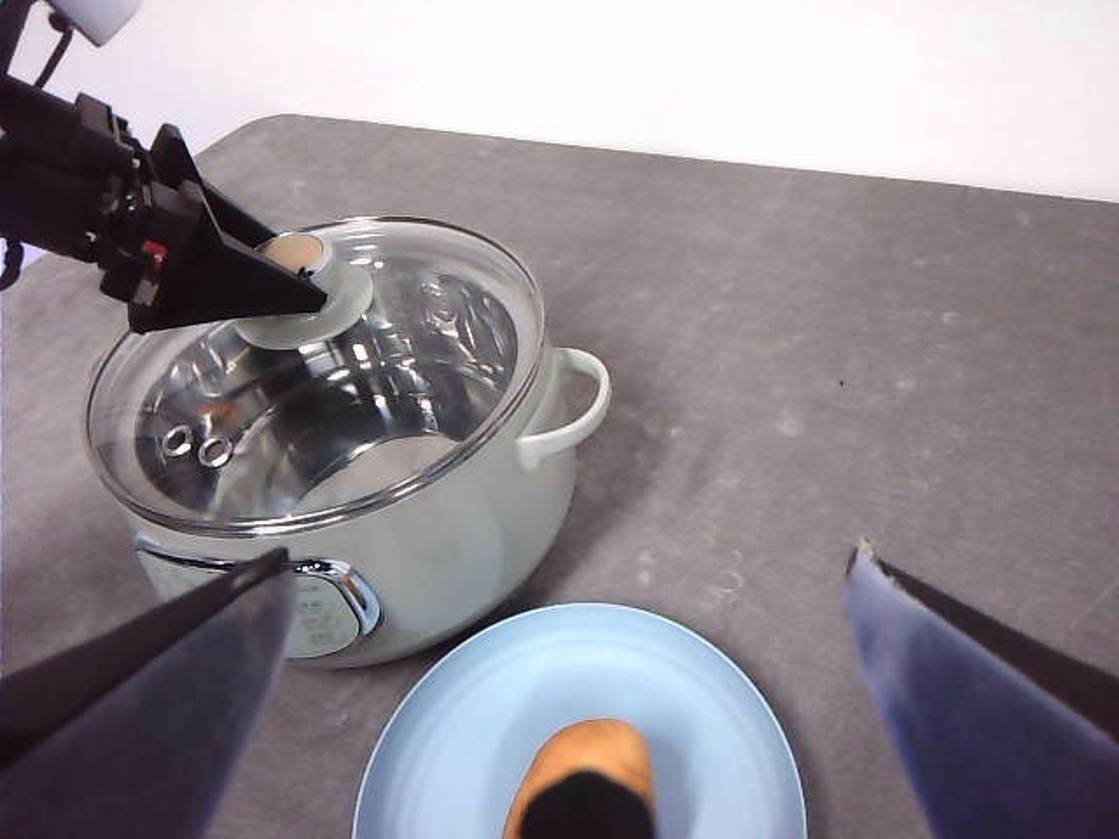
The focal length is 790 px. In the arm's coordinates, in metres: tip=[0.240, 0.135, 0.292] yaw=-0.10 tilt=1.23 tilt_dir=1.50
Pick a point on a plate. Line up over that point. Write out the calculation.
Plate: at (700, 736)
Spot straight below the gripper: below the picture
Gap right in the picture ≈ 0.043 m
Gap up in the picture ≈ 0.105 m
Picture right, in the arm's axes = (cos(yaw), sin(yaw)) = (cos(-0.10), sin(-0.10)) = (0.995, -0.100)
Picture up, in the arm's axes = (-sin(yaw), cos(yaw)) = (0.100, 0.995)
Move = gap right × picture right + gap up × picture up = 0.043 × (0.995, -0.100) + 0.105 × (0.100, 0.995) = (0.053, 0.100) m
Target = tip + move = (0.240, 0.135) + (0.053, 0.100) = (0.293, 0.235) m
Distance to move = √(0.053² + 0.100²) = 0.113 m
Lined up before moving (within 0.02 m)? 0.113 ≥ 0.02, so no
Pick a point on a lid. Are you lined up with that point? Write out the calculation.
Lid: at (404, 374)
Spot straight below the gripper: below the picture
Gap right in the picture ≈ -0.127 m
Gap up in the picture ≈ 0.322 m
Picture right, in the arm's axes = (cos(yaw), sin(yaw)) = (cos(-0.10), sin(-0.10)) = (0.995, -0.100)
Picture up, in the arm's axes = (-sin(yaw), cos(yaw)) = (0.100, 0.995)
Move = gap right × picture right + gap up × picture up = -0.127 × (0.995, -0.100) + 0.322 × (0.100, 0.995) = (-0.094, 0.333) m
Target = tip + move = (0.240, 0.135) + (-0.094, 0.333) = (0.146, 0.468) m
Distance to move = √((-0.094)² + 0.333²) = 0.346 m
Lined up (within 0.02 m)? 0.346 ≥ 0.02, so no
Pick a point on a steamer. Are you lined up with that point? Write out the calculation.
Steamer: at (492, 507)
Spot straight below the gripper: below the picture
Gap right in the picture ≈ -0.053 m
Gap up in the picture ≈ 0.177 m
Picture right, in the arm's axes = (cos(yaw), sin(yaw)) = (cos(-0.10), sin(-0.10)) = (0.995, -0.100)
Picture up, in the arm's axes = (-sin(yaw), cos(yaw)) = (0.100, 0.995)
Move = gap right × picture right + gap up × picture up = -0.053 × (0.995, -0.100) + 0.177 × (0.100, 0.995) = (-0.035, 0.181) m
Target = tip + move = (0.240, 0.135) + (-0.035, 0.181) = (0.205, 0.316) m
Distance to move = √((-0.035)² + 0.181²) = 0.184 m
Lined up (within 0.02 m)? 0.184 ≥ 0.02, so no
